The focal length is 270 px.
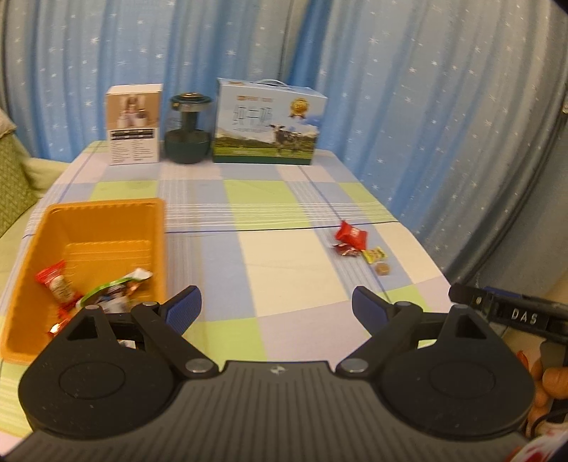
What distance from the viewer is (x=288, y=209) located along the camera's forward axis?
548 mm

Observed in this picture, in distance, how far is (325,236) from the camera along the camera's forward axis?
0.50m

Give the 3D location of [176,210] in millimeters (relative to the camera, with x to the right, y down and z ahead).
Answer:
(-191, -27, 478)

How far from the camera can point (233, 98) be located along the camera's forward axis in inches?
22.38

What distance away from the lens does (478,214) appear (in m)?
0.95

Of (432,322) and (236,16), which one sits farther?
(236,16)

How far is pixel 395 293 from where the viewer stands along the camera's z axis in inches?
16.38

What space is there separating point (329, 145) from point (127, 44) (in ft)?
2.77

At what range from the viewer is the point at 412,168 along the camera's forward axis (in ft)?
3.23

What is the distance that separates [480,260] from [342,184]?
1.08m

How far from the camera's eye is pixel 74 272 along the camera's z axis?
314 millimetres

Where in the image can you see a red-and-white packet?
[53,282]

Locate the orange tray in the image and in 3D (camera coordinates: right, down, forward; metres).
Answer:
(156, 227), at (-0.169, 0.004, 0.343)

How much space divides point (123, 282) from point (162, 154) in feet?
1.44

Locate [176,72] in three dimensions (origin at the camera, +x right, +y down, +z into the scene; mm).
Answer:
(-349, -523, 756)

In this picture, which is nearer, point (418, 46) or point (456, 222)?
point (418, 46)

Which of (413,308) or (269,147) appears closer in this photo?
(413,308)

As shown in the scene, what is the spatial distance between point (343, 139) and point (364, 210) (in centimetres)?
40.2

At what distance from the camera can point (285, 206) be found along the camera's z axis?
556mm
